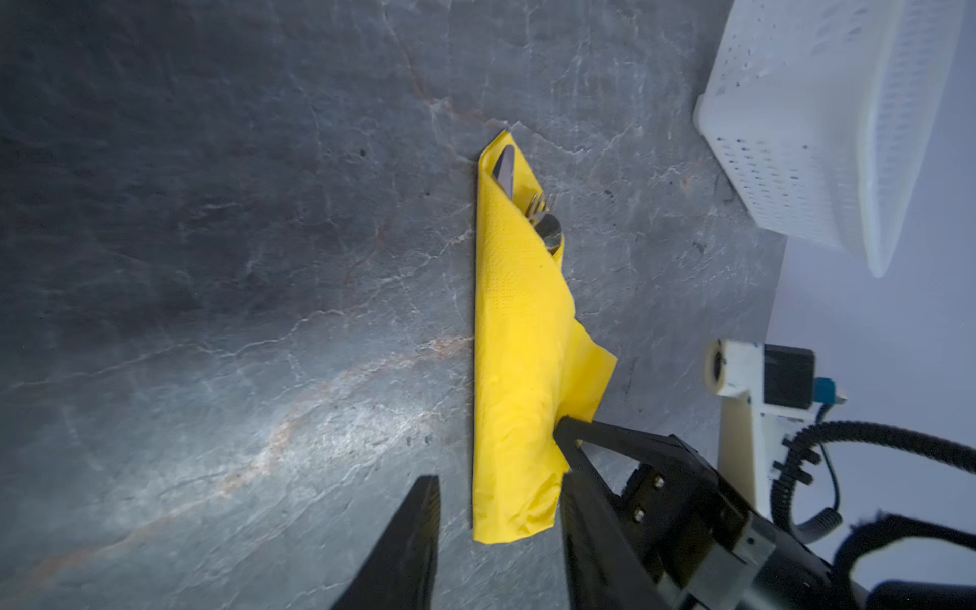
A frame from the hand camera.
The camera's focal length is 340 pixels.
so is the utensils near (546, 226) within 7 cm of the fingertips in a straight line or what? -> nope
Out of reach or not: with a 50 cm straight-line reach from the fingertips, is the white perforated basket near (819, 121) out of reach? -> nope
